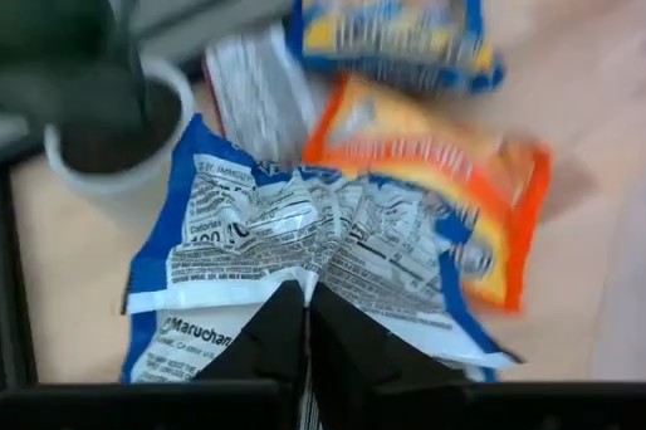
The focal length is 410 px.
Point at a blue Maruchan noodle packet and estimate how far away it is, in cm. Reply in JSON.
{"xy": [414, 43], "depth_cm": 24.6}
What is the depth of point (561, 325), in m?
0.236
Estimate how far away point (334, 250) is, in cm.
11.1
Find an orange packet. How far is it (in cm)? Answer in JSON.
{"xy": [380, 136], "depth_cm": 22.9}
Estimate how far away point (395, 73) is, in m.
0.258
